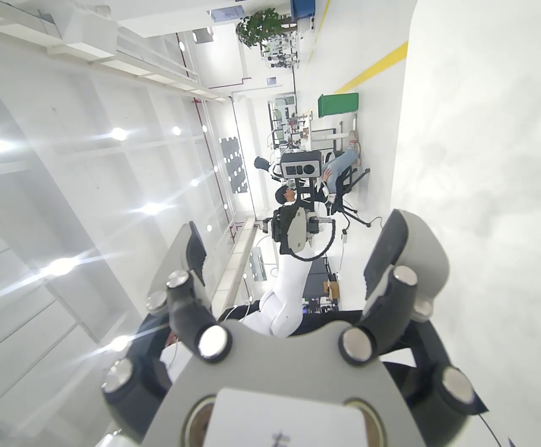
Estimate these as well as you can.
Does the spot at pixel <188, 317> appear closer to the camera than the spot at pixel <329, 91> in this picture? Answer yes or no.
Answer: yes
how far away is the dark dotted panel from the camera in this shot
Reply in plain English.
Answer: Looks like 7.12 metres.
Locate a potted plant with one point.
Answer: <257, 23>
